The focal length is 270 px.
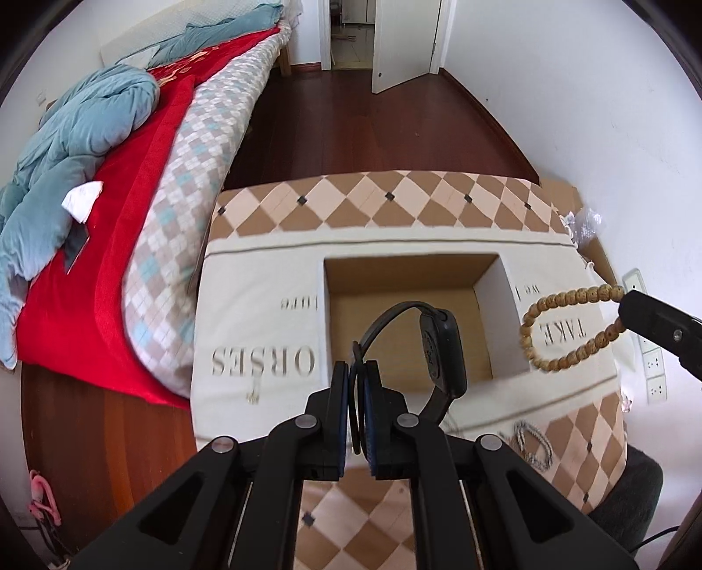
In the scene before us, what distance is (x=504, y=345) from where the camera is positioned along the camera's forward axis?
237 mm

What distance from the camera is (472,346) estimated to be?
0.272 metres

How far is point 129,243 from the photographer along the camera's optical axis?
27.7 cm

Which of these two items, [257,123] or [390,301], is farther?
[257,123]

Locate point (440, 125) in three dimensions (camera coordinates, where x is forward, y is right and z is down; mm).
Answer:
(1205, 481, -950)

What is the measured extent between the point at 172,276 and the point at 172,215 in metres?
0.100

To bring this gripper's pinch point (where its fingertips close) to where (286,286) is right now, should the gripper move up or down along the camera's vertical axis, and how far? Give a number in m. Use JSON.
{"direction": "up", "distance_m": 0.047}

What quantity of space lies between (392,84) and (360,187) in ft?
5.366

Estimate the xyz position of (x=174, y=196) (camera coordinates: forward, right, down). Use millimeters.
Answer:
(344, -289, -165)

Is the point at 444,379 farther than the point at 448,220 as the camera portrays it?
No

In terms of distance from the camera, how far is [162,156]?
14.14 inches

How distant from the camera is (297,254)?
317 millimetres

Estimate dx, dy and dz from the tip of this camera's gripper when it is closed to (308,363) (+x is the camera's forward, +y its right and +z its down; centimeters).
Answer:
(13.7, -4.6, 3.2)

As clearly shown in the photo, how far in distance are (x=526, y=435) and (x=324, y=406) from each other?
27.8 centimetres

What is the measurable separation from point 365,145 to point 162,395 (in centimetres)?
120.2

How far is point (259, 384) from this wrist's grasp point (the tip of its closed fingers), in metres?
0.167

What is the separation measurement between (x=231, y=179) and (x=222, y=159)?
674mm

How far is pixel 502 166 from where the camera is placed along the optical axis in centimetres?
109.4

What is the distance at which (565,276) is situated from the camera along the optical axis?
31.6 centimetres

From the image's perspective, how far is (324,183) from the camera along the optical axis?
36.6 cm

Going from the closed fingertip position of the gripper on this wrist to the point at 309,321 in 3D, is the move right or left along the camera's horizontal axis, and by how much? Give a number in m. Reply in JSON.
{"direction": "left", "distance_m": 0.046}

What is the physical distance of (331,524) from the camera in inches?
7.82

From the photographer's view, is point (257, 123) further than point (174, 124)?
Yes

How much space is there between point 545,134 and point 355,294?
1247mm

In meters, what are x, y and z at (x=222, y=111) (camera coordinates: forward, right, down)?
(0.474, -0.313, -0.448)

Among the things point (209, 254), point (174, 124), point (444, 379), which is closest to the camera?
point (444, 379)

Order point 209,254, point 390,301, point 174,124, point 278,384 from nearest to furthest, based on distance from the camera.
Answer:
point 278,384 < point 390,301 < point 209,254 < point 174,124
